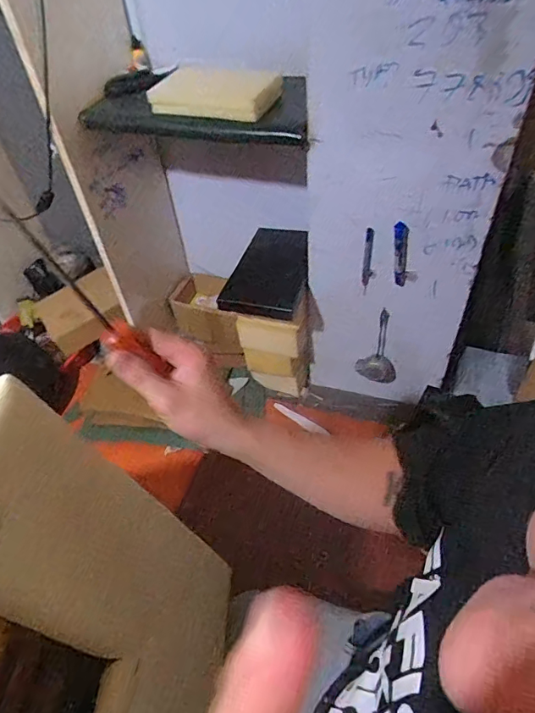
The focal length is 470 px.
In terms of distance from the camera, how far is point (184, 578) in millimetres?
609

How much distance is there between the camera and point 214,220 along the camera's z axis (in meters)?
1.214

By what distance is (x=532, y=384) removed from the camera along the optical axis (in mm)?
988

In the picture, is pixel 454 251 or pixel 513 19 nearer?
pixel 513 19

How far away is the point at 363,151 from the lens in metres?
0.751

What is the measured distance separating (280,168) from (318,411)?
57.0 cm

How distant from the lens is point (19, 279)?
56.29 inches

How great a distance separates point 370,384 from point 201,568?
61.3 centimetres

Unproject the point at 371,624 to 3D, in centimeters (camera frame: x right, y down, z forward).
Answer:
(13.1, 33.9, 59.9)

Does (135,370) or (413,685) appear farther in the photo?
(135,370)

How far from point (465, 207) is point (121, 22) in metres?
0.743

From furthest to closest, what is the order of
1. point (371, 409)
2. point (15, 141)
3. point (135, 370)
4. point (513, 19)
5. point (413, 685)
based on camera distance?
point (15, 141) > point (371, 409) > point (513, 19) > point (135, 370) > point (413, 685)

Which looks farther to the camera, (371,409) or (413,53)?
(371,409)

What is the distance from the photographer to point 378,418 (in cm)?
112.2

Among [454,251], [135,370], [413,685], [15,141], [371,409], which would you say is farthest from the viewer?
[15,141]

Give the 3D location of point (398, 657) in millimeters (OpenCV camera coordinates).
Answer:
(91, 210, 330)

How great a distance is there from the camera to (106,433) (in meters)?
1.187

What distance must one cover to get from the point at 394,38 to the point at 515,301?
23.59 inches

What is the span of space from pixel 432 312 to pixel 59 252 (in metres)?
1.117

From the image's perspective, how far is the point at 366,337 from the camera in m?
1.026

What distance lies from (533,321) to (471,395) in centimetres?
21.4

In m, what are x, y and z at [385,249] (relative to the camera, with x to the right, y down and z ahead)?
(0.215, -0.195, 0.864)

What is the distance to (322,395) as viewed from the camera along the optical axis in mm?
1158
